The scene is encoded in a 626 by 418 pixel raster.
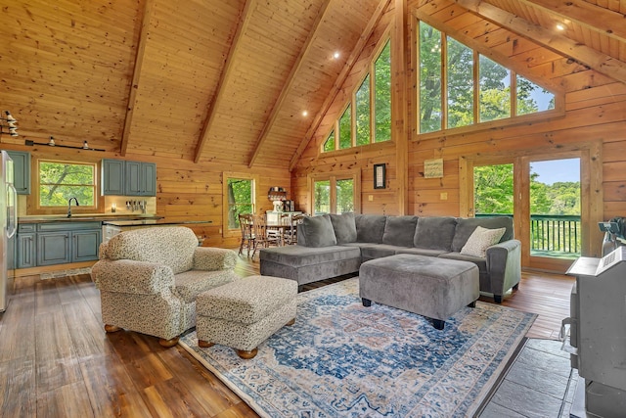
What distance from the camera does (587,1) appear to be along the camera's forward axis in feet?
9.18

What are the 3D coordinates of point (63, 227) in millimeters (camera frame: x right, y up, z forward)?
(-4029, -300, 4844)

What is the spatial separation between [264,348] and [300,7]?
5.78 meters

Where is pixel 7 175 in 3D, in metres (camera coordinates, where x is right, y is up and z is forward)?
(-3.10, 0.34, 3.04)

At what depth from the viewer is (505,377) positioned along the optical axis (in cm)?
178

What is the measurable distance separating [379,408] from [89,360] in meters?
1.96

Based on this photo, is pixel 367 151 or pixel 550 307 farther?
pixel 367 151

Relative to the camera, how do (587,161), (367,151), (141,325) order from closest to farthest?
(141,325)
(587,161)
(367,151)

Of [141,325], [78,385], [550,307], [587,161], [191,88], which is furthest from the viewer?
[191,88]

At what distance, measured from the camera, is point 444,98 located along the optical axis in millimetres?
5633

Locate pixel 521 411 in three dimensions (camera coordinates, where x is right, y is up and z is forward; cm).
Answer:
(101, -98, 146)

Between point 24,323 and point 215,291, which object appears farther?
point 24,323

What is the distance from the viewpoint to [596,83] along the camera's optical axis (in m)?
4.10

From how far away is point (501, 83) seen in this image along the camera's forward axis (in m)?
5.00

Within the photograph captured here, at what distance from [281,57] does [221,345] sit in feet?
18.7

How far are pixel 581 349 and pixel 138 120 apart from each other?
264 inches

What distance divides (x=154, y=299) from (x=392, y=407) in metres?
1.81

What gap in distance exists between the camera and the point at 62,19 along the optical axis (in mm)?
4156

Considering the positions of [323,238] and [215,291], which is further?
[323,238]

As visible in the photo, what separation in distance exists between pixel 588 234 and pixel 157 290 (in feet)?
17.7

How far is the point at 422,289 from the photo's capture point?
2.62 meters

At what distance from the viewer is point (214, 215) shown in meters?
7.41

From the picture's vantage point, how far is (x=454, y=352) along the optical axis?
214 centimetres
